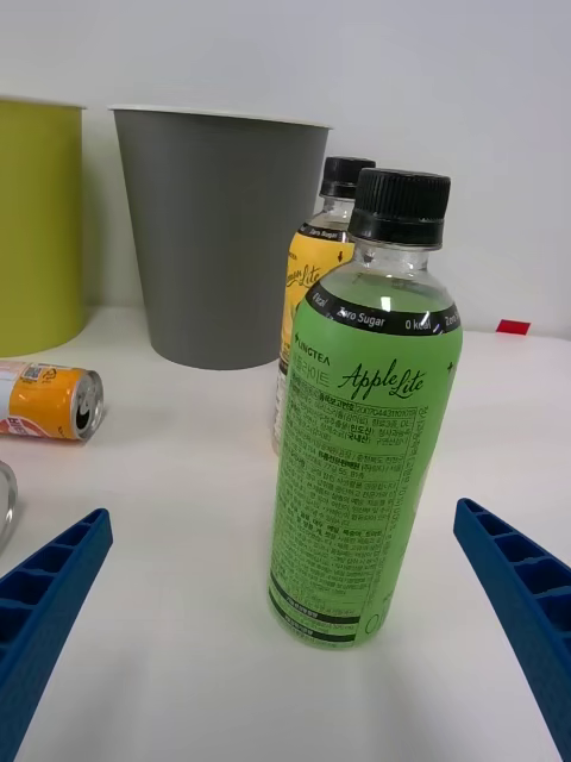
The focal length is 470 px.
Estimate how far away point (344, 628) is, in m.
0.21
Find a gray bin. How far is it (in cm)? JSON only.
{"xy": [214, 223], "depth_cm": 39.5}
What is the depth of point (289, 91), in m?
0.50
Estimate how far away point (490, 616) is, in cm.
24.3
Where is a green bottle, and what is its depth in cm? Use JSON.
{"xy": [374, 363], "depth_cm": 14.9}
